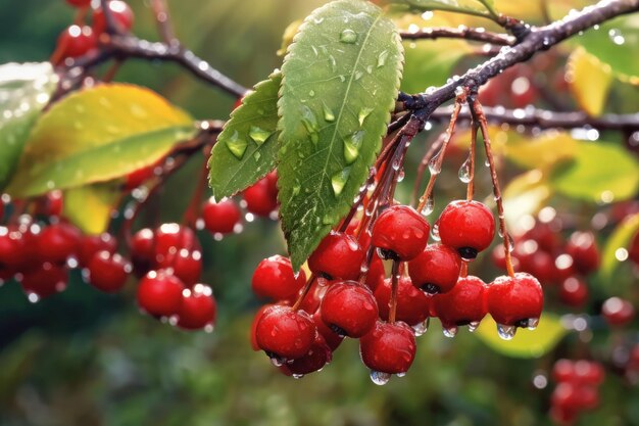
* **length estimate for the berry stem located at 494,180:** 1.1 inches
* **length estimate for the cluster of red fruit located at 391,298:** 1.8 inches
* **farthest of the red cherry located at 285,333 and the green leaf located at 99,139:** the green leaf
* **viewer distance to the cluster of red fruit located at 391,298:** 7.5 inches
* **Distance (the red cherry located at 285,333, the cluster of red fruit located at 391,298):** 0.8 inches
